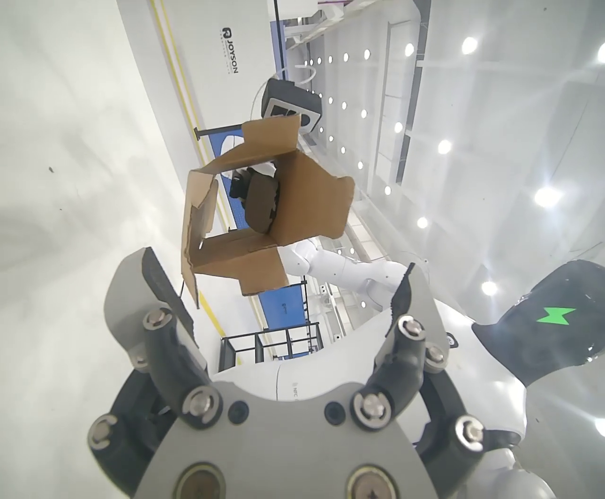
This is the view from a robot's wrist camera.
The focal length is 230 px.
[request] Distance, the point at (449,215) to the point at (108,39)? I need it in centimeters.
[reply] The point at (108,39) lies at a distance from the point at (449,215) of about 492.3 centimeters.
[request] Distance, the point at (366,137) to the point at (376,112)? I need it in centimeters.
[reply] The point at (376,112) lies at a distance from the point at (366,137) of about 66.9 centimeters.
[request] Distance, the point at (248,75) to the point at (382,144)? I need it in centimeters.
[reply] The point at (382,144) lies at a distance from the point at (248,75) of about 393.5 centimeters.
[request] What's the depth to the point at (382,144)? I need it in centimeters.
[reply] From the lens, the point at (382,144) is about 518.3 centimeters away.
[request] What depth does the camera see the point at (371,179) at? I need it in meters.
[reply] In camera coordinates, the point at (371,179) has a depth of 5.870 meters.
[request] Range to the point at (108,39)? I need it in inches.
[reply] The distance between the lens and the point at (108,39) is 13.9 inches.
